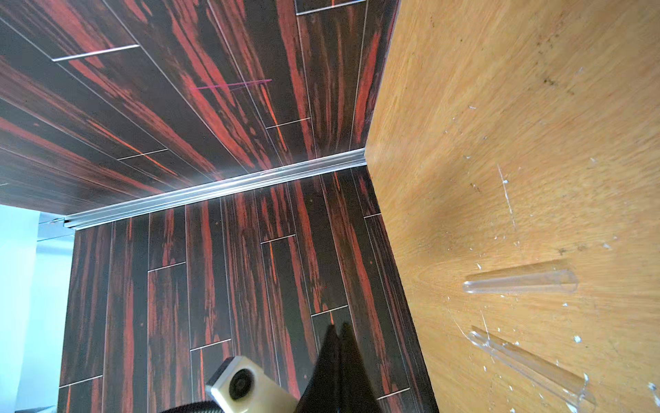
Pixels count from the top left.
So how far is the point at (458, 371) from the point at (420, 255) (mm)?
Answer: Roughly 193 millimeters
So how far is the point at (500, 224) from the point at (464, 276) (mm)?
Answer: Roughly 111 millimeters
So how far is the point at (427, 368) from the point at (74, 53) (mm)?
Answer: Roughly 840 millimeters
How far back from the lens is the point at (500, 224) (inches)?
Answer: Roughly 9.3 inches
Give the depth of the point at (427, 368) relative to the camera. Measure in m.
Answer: Roughly 0.557 meters
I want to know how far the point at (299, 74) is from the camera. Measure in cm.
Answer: Roughly 43.7 centimeters
